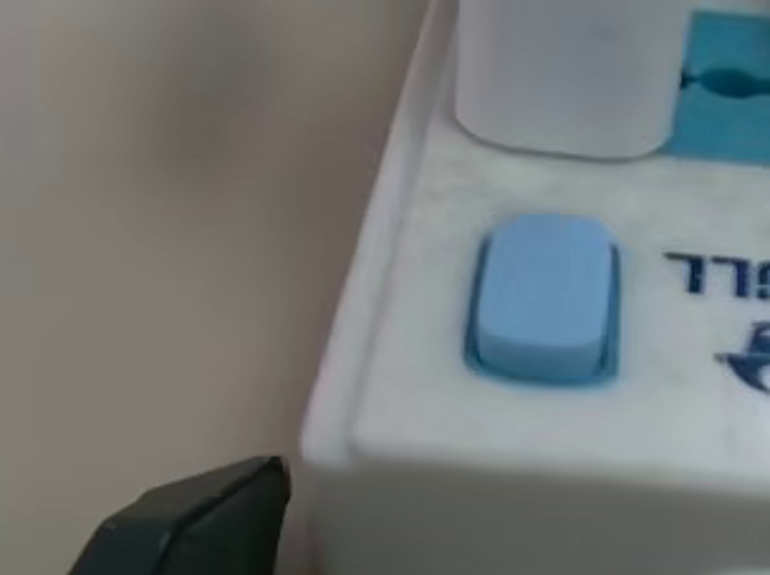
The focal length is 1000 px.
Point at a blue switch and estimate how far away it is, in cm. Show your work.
Pixel: (546, 308)
Opposite edges: (473, 300), (617, 300)
Size in pixels = 617 - 473 = 144 px
Physical size ~ 1.2 cm
Depth = focal length * physical size / size in pixels = 1000 * 1.2 / 144 = 8.3 cm
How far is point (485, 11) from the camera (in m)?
0.093
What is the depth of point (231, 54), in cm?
16.7
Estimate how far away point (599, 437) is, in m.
0.077
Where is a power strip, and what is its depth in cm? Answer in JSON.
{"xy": [639, 404], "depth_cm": 7.9}
